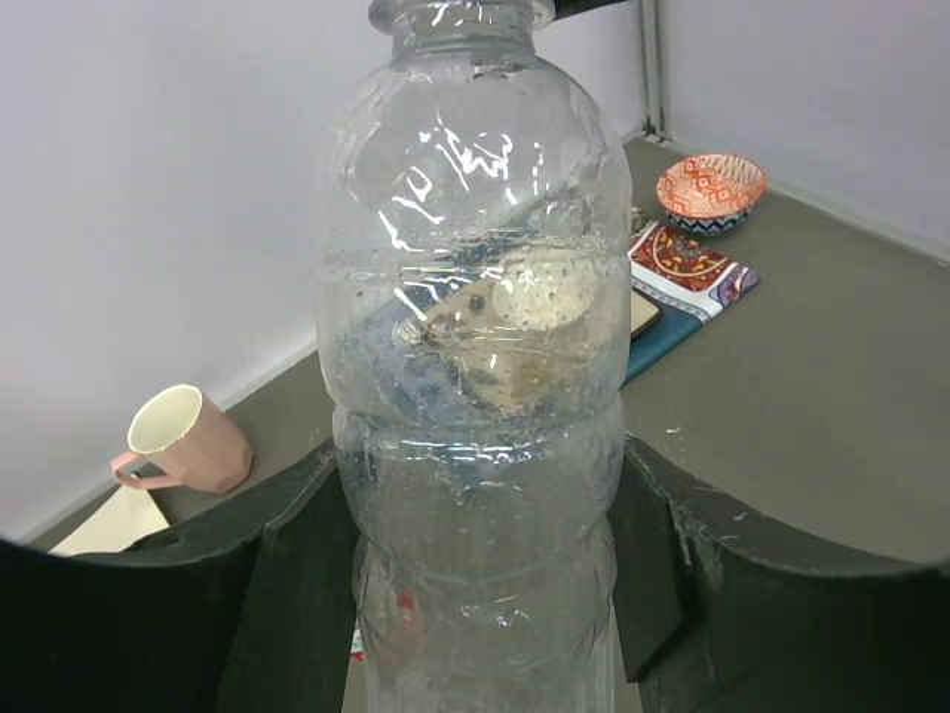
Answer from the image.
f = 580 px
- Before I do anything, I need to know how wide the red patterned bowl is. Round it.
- Approximately 12 centimetres.
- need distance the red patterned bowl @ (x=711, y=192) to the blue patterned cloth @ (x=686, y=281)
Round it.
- Approximately 13 centimetres.
